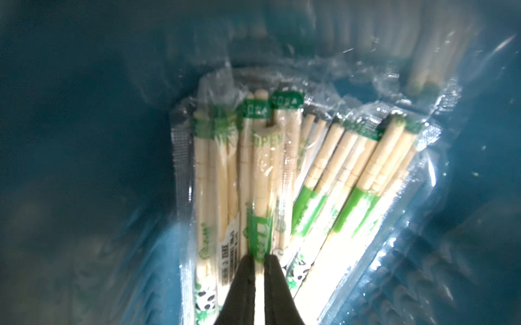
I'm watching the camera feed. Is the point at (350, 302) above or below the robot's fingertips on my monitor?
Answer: Below.
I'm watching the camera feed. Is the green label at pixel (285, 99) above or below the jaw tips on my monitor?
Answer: Above.
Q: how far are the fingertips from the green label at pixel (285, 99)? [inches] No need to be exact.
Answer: Approximately 3 in.
